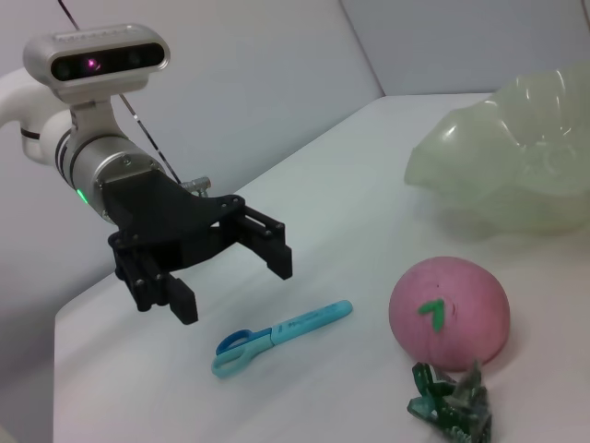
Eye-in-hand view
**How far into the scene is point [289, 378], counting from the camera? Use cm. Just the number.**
40.1

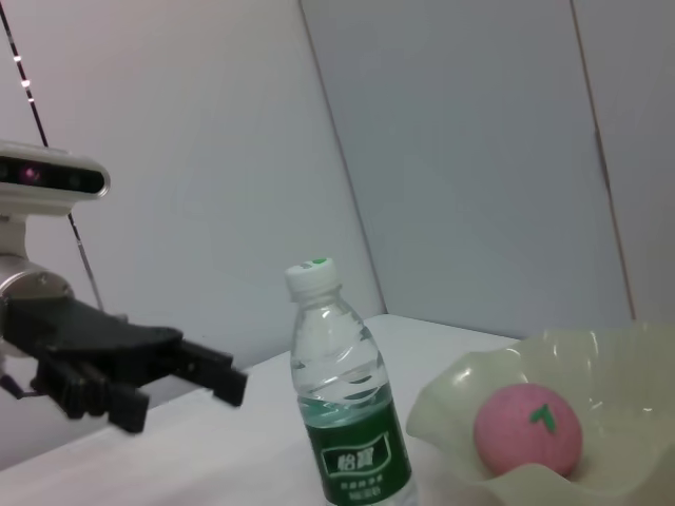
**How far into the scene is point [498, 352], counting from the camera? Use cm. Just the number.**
51.6

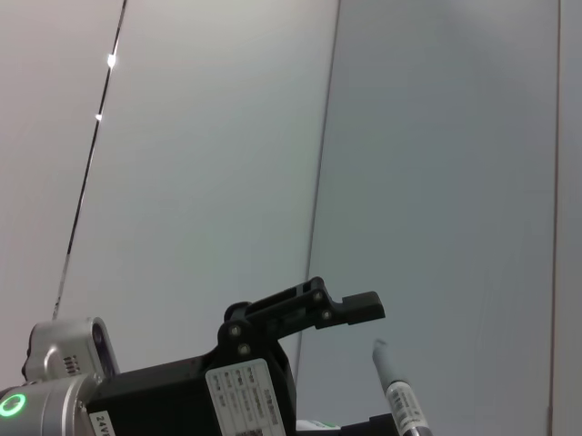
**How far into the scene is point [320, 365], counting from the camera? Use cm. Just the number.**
81.4

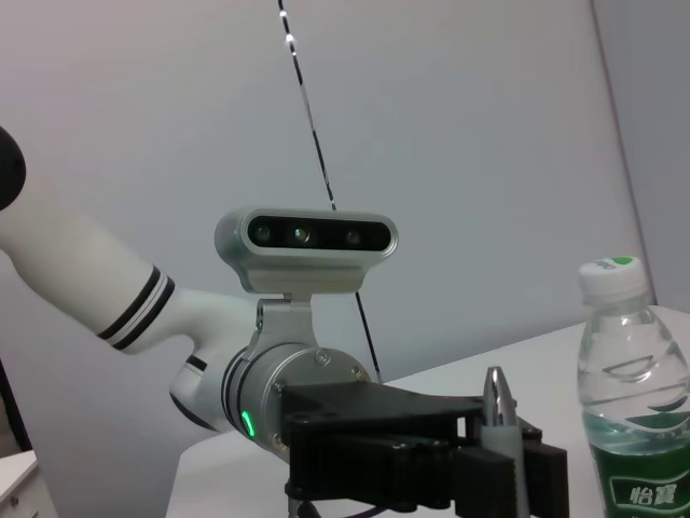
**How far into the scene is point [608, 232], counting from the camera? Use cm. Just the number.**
81.6

